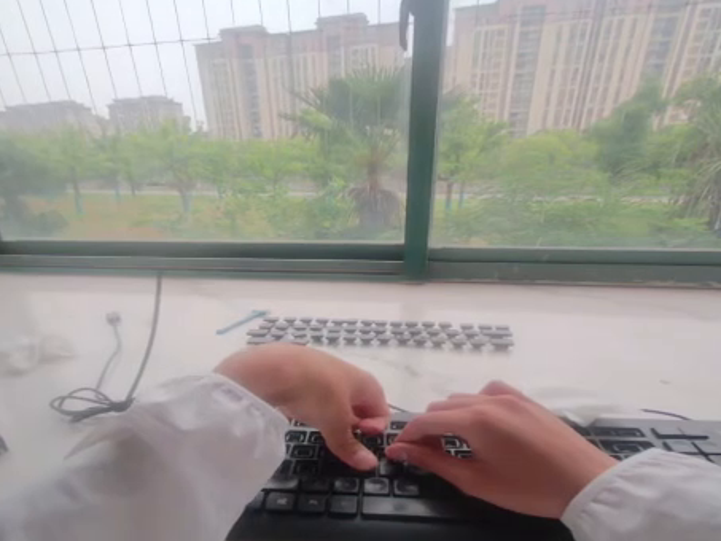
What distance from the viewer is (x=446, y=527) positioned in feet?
0.861

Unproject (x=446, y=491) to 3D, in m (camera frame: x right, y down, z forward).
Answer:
(0.054, 0.179, 0.281)

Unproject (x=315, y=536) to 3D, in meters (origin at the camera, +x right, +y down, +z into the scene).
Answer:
(-0.026, 0.202, 0.254)

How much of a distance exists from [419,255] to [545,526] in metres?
0.641

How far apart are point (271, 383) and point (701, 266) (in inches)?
32.63

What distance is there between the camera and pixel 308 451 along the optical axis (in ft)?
1.072

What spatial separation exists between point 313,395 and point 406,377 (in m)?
0.226

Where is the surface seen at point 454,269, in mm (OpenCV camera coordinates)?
(164, 0, 886)

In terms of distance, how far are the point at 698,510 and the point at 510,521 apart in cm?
10.5

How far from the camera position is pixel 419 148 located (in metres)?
0.773

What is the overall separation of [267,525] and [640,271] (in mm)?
802

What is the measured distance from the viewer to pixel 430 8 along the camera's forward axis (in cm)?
72.9

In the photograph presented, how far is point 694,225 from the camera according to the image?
6.413m

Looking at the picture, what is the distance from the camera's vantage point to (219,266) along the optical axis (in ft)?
3.372

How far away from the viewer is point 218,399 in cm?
23.4

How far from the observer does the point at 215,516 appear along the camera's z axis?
21.3 cm

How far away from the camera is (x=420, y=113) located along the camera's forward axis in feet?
2.552
